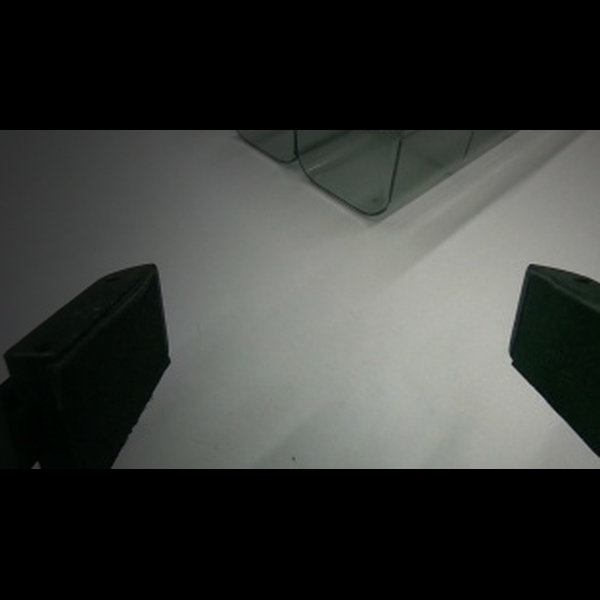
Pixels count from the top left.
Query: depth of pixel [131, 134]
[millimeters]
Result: 256
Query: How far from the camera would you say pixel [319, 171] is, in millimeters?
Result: 207
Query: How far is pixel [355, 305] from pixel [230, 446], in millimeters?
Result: 71
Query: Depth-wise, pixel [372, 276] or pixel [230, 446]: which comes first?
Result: pixel [230, 446]
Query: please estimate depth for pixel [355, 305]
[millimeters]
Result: 165
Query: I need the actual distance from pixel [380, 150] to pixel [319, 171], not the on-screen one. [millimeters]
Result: 46
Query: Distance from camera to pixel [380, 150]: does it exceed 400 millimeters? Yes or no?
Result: No
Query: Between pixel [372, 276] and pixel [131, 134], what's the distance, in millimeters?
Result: 181
